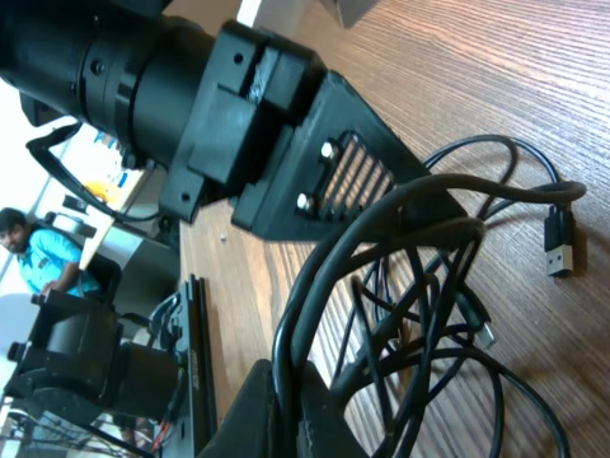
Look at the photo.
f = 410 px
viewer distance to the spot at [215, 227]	56 cm
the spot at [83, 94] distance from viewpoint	16 cm
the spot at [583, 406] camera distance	17 cm
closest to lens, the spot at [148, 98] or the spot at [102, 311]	the spot at [148, 98]
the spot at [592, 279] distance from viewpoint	18 cm
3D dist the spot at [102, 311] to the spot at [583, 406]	34 cm
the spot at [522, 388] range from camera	19 cm
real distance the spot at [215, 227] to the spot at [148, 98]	42 cm
